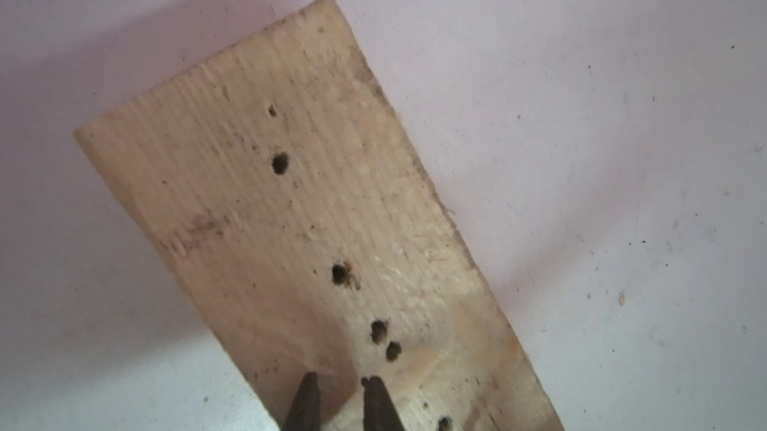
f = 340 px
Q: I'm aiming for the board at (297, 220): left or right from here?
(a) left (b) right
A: a
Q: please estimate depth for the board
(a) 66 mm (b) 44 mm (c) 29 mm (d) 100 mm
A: d
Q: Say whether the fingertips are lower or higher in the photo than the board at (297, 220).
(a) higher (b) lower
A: b
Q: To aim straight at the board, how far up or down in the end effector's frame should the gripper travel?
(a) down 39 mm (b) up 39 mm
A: b
